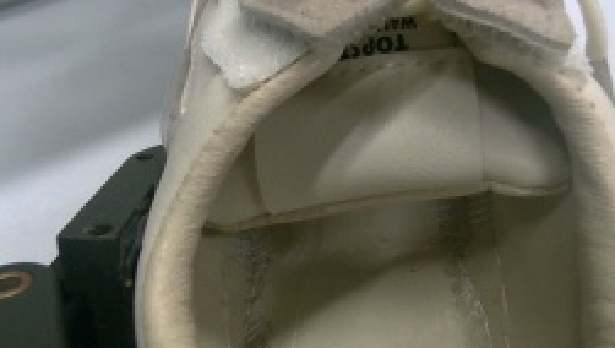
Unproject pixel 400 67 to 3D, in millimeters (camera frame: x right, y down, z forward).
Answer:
(13, -15, 75)

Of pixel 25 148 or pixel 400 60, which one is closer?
pixel 400 60

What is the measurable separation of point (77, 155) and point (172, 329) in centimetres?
10.4

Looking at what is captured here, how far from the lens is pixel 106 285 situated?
74 millimetres

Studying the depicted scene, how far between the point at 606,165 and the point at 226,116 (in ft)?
0.168

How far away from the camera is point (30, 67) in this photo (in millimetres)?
165

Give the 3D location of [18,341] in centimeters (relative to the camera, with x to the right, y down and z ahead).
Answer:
(-3.3, 1.9, 6.1)

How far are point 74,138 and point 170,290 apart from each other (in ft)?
0.343

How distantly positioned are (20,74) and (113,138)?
1.44 inches

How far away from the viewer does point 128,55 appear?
171 millimetres

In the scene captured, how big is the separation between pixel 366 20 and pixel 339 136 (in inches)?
0.62

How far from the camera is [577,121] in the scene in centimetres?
7.1

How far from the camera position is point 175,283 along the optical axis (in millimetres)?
68

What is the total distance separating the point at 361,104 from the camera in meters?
0.075

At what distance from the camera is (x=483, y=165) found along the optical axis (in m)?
0.074

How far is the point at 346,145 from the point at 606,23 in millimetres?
172

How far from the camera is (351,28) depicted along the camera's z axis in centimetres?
6.9

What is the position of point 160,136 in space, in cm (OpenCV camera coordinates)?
(-4.3, -1.1, 15.9)

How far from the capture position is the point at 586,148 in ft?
0.232

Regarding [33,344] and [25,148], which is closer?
[33,344]
